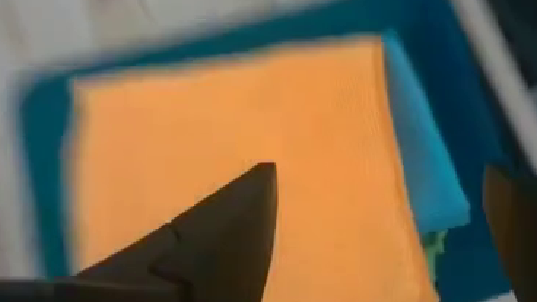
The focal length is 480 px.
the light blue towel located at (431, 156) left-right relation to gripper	Right.
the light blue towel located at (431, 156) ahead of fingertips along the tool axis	0.108 m.
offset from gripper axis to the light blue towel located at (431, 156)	Right: 0.035 m, then down: 0.051 m.
